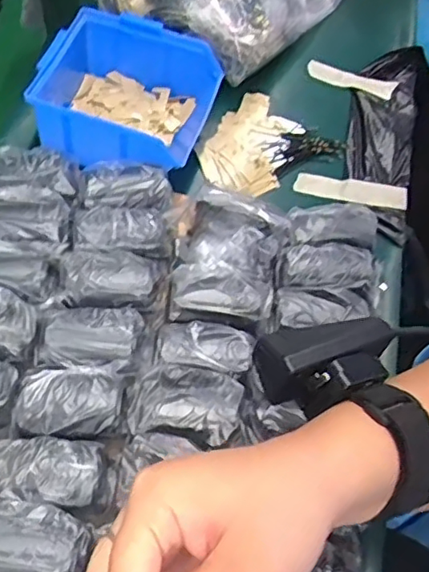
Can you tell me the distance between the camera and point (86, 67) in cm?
55.6

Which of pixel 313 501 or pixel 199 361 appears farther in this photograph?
pixel 199 361

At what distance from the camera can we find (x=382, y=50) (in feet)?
2.167

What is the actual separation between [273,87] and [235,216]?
204 millimetres

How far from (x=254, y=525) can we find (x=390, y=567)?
22.5cm

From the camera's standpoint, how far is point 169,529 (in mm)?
229

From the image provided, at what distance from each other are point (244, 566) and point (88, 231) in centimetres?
27.3

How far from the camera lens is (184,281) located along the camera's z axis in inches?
16.39

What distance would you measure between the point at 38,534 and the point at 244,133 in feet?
1.271

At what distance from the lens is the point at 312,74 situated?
24.83 inches

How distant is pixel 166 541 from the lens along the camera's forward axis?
0.229 meters

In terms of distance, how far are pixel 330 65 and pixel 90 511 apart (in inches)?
19.78

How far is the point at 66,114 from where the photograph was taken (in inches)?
18.48

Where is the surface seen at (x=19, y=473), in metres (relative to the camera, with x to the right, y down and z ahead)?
(-0.113, 0.109, 0.335)

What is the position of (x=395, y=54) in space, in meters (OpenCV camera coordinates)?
(0.186, -0.239, 0.637)

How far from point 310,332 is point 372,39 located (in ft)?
1.502

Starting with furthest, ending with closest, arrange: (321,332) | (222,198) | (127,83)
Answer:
(127,83) > (222,198) > (321,332)

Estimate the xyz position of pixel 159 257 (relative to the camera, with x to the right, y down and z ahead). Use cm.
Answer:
(-4.0, -2.0, 43.7)

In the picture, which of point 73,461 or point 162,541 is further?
point 73,461

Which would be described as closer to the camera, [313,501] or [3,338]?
[313,501]

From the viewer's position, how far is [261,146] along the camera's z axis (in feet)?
1.810

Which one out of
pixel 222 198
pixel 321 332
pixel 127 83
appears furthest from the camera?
pixel 127 83

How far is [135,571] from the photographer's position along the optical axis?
0.727ft
